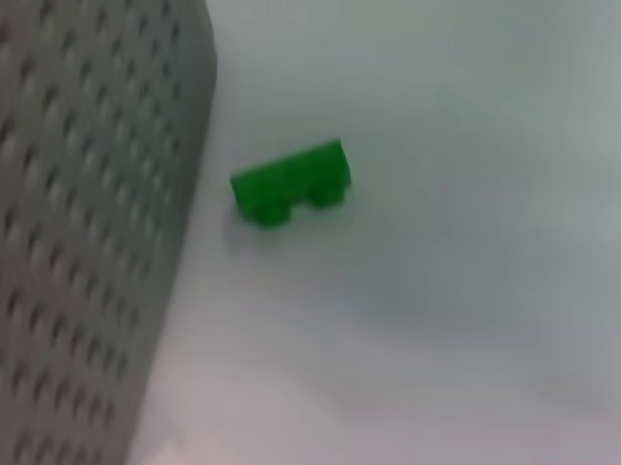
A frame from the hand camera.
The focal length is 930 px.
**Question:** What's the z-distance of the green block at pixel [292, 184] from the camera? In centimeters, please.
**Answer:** The green block at pixel [292, 184] sits about 25.1 cm away.

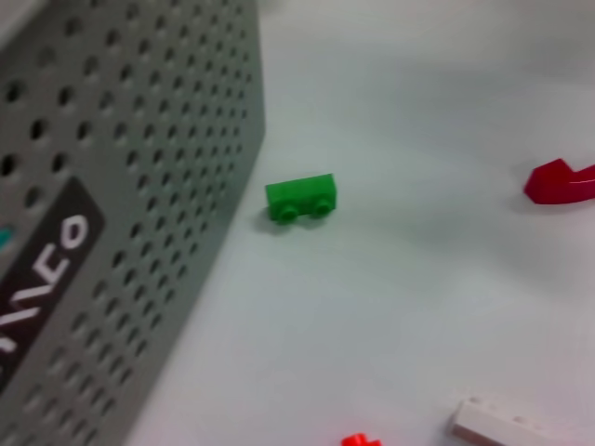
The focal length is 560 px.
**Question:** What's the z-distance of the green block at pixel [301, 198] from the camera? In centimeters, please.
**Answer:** The green block at pixel [301, 198] sits about 25.2 cm away.

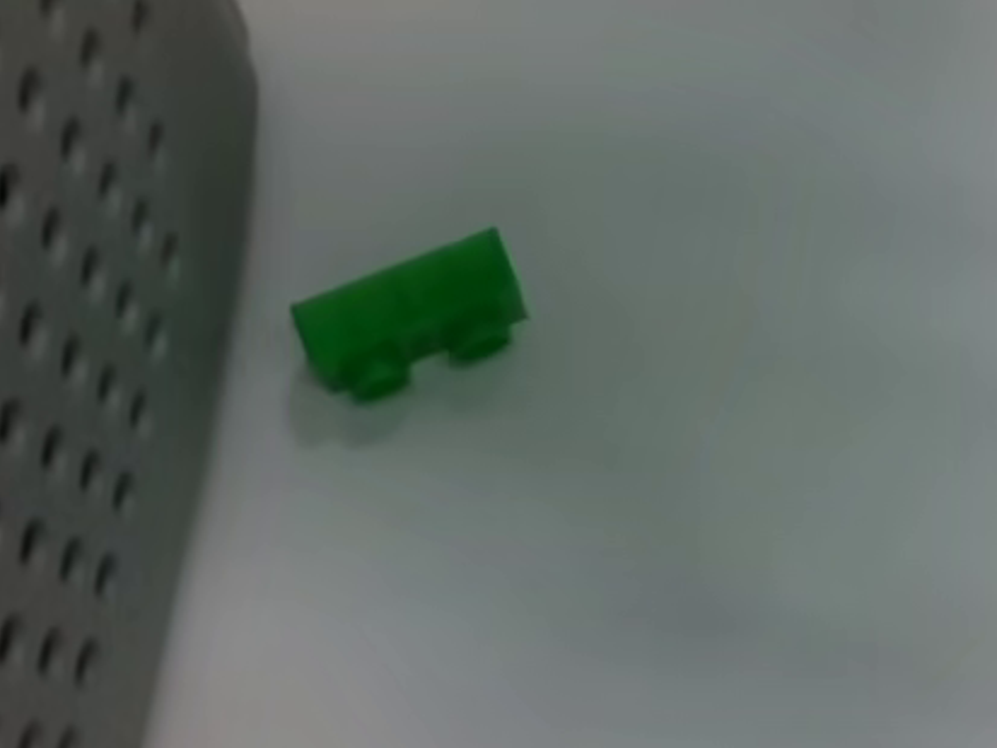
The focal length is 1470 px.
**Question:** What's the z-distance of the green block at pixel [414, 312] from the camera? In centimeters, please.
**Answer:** The green block at pixel [414, 312] sits about 20.5 cm away.

